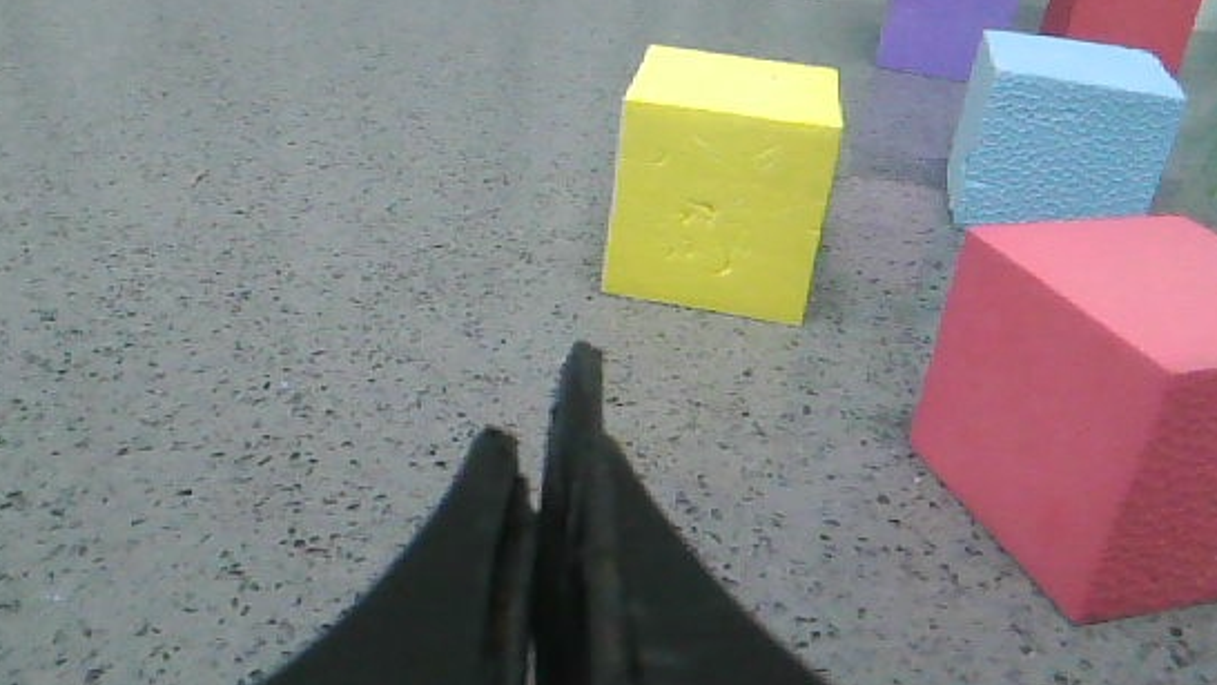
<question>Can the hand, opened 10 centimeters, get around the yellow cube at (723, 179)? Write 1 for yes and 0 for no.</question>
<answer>1</answer>
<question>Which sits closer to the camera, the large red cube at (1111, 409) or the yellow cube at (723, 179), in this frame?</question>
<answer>The large red cube.</answer>
